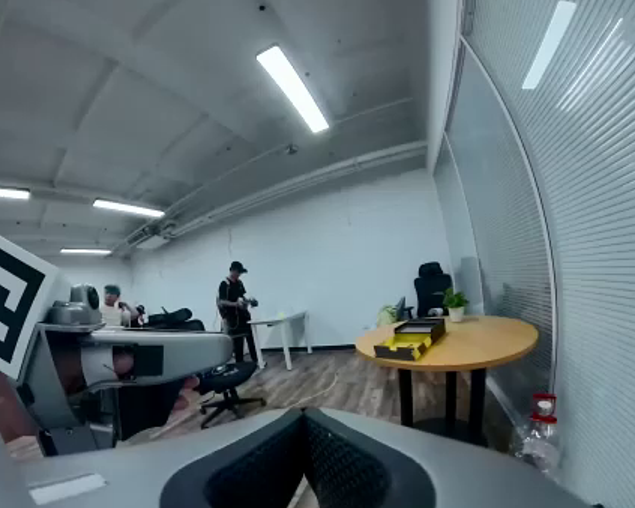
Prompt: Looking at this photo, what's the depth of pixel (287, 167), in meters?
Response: 4.094 m.

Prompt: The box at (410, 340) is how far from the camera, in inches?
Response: Depth: 41.8 in.

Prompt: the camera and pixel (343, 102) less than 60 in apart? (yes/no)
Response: no

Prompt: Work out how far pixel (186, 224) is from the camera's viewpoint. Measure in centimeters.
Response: It's roughly 428.9 cm from the lens.

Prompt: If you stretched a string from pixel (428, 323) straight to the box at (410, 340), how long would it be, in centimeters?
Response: Looks like 15.0 cm.

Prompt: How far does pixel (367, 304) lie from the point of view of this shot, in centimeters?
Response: Roughly 345.2 cm.

